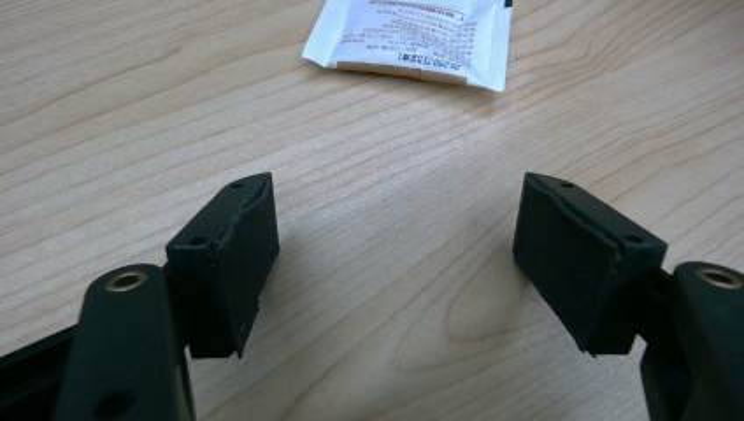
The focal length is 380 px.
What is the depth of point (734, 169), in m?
0.118
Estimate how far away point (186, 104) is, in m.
0.126
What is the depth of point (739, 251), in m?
0.107
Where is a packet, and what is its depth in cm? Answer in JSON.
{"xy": [430, 39], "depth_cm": 13.1}
